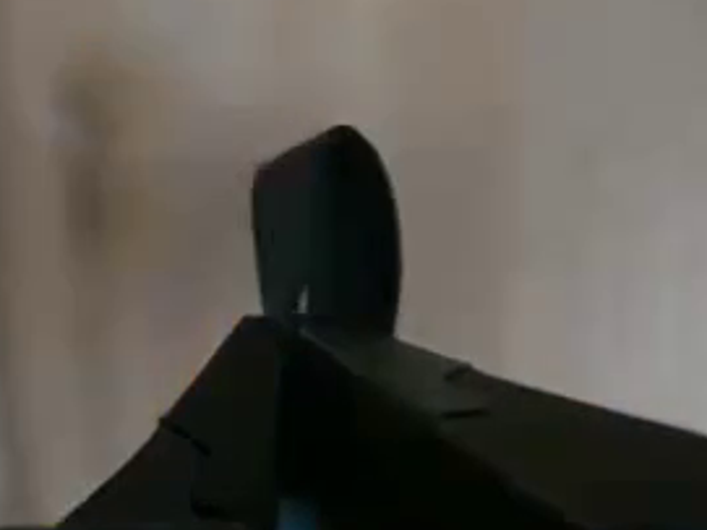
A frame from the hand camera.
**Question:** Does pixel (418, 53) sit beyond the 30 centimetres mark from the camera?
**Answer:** No

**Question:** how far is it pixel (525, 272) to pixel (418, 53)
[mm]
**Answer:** 44 millimetres

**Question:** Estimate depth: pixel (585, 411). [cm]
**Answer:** 7.1 centimetres

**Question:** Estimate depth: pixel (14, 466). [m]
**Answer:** 0.126 metres

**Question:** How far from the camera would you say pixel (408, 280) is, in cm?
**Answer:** 14.6 centimetres

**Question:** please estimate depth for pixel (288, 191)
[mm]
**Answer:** 121 millimetres

